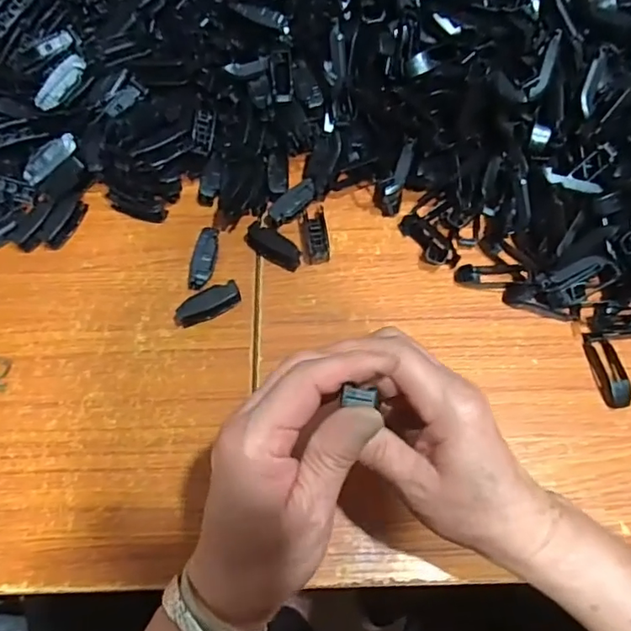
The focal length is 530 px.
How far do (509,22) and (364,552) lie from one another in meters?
0.400

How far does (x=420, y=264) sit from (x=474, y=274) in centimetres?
4.3

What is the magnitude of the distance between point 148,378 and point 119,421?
3.6cm

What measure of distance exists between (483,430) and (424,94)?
275 millimetres

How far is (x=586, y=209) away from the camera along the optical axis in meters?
0.396

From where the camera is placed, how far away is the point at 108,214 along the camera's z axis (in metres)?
0.446

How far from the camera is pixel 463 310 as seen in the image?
1.343 ft

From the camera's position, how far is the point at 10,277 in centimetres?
42.1

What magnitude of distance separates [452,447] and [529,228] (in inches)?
9.34

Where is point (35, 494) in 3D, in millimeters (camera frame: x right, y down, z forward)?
(-187, 119, 354)

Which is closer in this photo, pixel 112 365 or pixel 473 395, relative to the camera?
pixel 473 395

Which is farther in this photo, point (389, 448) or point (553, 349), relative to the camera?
point (553, 349)

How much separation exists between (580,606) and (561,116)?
33.2cm

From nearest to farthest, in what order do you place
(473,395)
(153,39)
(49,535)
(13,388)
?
(473,395)
(49,535)
(13,388)
(153,39)

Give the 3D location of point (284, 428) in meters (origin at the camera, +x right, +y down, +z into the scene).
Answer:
(-0.014, 0.051, 0.238)

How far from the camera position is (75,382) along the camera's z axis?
15.21 inches

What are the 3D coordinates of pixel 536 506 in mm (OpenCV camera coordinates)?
(110, 95, 263)

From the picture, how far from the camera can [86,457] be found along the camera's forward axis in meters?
0.365

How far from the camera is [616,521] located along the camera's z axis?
0.345 metres

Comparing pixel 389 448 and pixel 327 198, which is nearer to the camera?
pixel 389 448

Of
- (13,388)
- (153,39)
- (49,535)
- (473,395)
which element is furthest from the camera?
(153,39)

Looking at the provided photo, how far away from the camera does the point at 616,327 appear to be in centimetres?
40.0

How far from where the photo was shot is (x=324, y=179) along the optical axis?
1.424 ft
